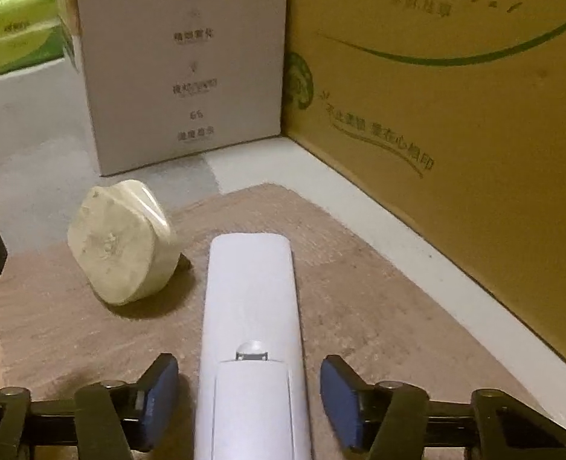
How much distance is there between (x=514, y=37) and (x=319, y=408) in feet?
0.532

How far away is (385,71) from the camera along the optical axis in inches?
8.71

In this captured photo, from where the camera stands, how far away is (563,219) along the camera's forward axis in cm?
16.0

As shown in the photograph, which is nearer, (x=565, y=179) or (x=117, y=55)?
(x=565, y=179)

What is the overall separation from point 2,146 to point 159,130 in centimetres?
14.5

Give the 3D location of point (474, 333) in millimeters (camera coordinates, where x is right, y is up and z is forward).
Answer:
(87, -45, 186)

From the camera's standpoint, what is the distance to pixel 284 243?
0.216 metres

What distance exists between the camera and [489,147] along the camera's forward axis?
0.596 feet

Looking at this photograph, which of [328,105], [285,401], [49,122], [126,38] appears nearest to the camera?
[285,401]

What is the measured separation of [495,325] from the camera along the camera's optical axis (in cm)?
19.1

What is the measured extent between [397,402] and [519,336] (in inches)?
5.16

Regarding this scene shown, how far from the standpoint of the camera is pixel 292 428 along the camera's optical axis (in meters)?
0.134

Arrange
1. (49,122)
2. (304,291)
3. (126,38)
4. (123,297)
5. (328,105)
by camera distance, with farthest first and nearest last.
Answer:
(49,122) > (328,105) > (126,38) > (304,291) > (123,297)

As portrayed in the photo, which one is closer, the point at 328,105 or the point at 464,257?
the point at 464,257

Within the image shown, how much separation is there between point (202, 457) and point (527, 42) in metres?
0.190

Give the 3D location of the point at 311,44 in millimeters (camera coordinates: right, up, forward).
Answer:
(19, 116, 266)

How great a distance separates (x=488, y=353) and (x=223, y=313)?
0.116 metres

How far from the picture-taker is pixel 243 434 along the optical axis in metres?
0.129

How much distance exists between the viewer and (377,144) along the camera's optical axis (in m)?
0.246

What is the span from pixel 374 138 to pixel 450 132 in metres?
0.055

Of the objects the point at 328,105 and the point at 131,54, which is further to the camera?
the point at 328,105

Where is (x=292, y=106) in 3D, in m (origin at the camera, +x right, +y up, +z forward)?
(0.007, 0.086, 0.309)

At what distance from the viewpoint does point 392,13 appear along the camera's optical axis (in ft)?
0.660
